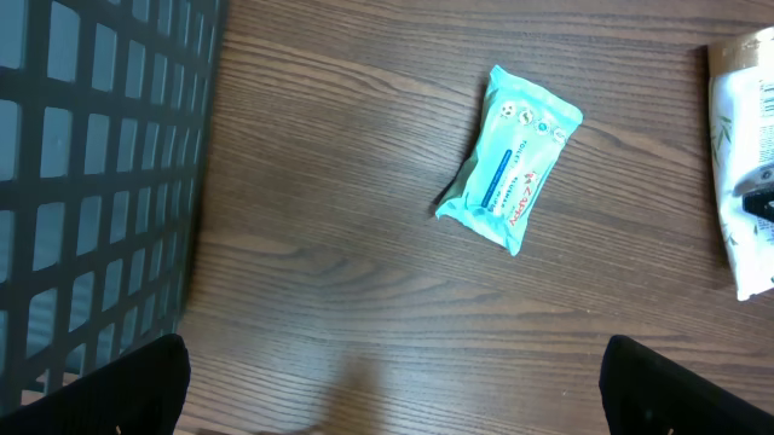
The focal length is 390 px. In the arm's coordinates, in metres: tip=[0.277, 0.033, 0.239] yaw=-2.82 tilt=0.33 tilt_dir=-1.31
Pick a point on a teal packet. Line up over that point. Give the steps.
Teal packet: at (530, 121)
Where the gripper would land: (382, 221)
Gap right in the picture ≈ 0.113 m
Gap up in the picture ≈ 0.084 m
Picture right, in the arm's axes = (cos(yaw), sin(yaw)) = (cos(-2.82), sin(-2.82)) = (-0.949, -0.316)
Picture up, in the arm's axes = (-sin(yaw), cos(yaw)) = (0.316, -0.949)
Move = gap right × picture right + gap up × picture up = 0.113 × (-0.949, -0.316) + 0.084 × (0.316, -0.949) = (-0.081, -0.115) m
New position = tip + move = (0.277, 0.033) + (-0.081, -0.115) = (0.196, -0.082) m
Distance to move = √((-0.081)² + (-0.115)²) = 0.141 m
Lined up already (within 0.02 m)? 0.141 ≥ 0.02, so no
